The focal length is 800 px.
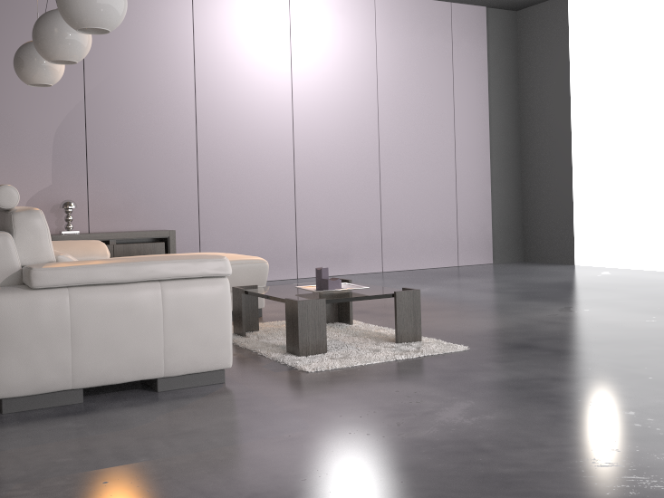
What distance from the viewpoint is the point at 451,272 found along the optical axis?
8387 mm

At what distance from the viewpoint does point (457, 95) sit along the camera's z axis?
29.5 ft

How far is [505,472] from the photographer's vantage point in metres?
2.16

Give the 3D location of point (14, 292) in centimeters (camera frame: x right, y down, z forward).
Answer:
(-117, 16, 305)

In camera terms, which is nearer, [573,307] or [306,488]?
[306,488]

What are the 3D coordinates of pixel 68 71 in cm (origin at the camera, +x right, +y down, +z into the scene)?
(-230, -155, 711)

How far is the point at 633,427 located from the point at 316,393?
120 centimetres

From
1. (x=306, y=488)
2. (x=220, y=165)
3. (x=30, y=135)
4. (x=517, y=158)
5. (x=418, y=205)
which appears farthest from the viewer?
(x=517, y=158)

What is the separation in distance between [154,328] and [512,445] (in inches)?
60.1

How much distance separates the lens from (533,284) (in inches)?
270

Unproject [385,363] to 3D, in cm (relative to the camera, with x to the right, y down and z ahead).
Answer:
(25, 52, 370)

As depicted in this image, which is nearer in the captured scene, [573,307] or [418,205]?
[573,307]

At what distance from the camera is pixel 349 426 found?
2.68 meters

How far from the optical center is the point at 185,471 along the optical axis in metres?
2.30

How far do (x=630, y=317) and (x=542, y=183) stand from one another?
4547 mm

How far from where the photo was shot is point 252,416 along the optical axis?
2856 millimetres

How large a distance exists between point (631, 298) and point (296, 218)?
3567 mm

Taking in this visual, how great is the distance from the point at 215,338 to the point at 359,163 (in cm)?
530

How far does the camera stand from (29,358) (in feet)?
9.99

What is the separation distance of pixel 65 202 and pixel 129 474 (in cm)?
501

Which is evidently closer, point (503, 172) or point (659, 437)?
point (659, 437)

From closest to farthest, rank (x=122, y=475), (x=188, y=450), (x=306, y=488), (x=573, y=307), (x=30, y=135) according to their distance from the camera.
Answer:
1. (x=306, y=488)
2. (x=122, y=475)
3. (x=188, y=450)
4. (x=573, y=307)
5. (x=30, y=135)

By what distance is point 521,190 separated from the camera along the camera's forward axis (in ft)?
31.1
